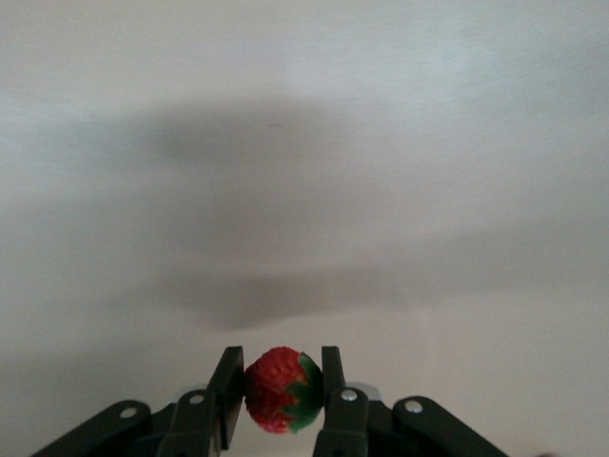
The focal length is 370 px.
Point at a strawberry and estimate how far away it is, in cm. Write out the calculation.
Pixel: (277, 388)
Edges: (284, 347), (284, 433)
Apparent span = 433 − 347 = 86 px
Actual span ≈ 3.1 cm
Distance = focal length × actual span / apparent span = 370 × 3.1 / 86 = 13.3 cm
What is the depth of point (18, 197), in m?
0.22
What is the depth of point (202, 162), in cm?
20.8
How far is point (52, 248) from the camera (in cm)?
22.8
